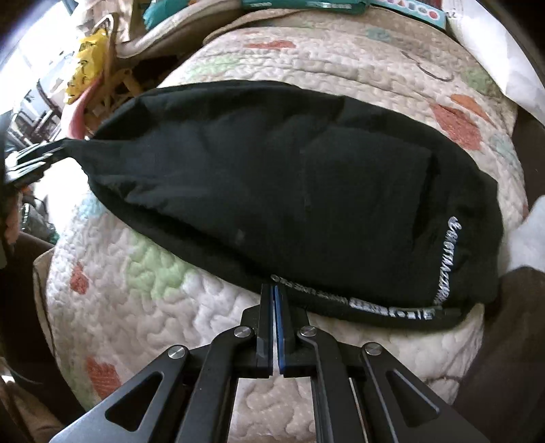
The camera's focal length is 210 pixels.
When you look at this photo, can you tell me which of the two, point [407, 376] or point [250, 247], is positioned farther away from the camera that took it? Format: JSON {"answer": "point [250, 247]"}
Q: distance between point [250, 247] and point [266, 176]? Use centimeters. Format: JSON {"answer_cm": 5.3}
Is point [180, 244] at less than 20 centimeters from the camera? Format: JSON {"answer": true}
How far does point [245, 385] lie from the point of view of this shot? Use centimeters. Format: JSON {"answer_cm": 12.0}
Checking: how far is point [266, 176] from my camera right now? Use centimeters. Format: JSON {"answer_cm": 15.0}
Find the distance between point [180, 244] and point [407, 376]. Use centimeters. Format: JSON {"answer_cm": 16.4}
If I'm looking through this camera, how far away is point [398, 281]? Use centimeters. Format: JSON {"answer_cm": 11.9}
